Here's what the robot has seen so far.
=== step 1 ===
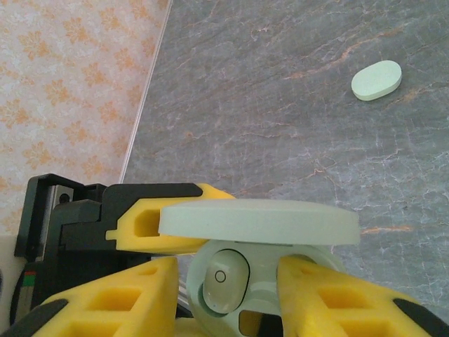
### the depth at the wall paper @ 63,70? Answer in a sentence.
The distance between the lens and the wall paper @ 63,70 is 59.2 centimetres.

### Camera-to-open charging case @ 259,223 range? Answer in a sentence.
Along the camera's viewing axis, the open charging case @ 259,223 is 6.5 centimetres out.

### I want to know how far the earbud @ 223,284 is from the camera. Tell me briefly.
The earbud @ 223,284 lies at roughly 9.5 centimetres from the camera.

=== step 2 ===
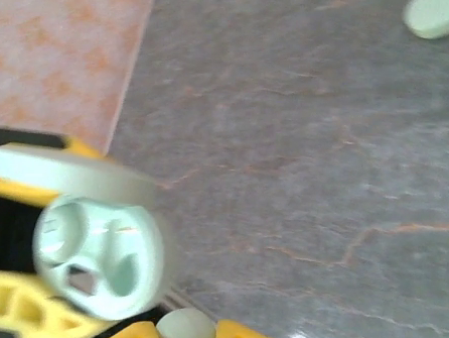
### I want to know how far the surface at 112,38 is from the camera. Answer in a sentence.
The camera sees the surface at 112,38 at a depth of 77.5 centimetres.

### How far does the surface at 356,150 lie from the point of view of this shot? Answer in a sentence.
The distance between the lens and the surface at 356,150 is 41.0 centimetres.

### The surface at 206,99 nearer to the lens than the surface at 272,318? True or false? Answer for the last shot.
false

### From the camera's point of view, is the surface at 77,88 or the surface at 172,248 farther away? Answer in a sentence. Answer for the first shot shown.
Between the surface at 172,248 and the surface at 77,88, the one lying at greater depth is the surface at 77,88.

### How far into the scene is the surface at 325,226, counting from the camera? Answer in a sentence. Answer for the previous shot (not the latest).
The estimated depth of the surface at 325,226 from the camera is 6.4 centimetres.

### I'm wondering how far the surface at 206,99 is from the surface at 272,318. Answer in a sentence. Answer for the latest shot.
The distance from the surface at 272,318 to the surface at 206,99 is 31.0 centimetres.

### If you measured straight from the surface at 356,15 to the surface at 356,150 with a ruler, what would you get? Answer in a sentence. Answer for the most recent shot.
The segment joining the surface at 356,15 and the surface at 356,150 has a length of 14.9 centimetres.

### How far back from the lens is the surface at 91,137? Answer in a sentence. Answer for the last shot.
The distance from the camera to the surface at 91,137 is 78.7 centimetres.

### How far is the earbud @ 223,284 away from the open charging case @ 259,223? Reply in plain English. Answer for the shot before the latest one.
Straight-line distance, the earbud @ 223,284 to the open charging case @ 259,223: 4.1 centimetres.

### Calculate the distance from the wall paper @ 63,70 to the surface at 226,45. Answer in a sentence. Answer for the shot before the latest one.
The straight-line distance between the wall paper @ 63,70 and the surface at 226,45 is 36.1 centimetres.

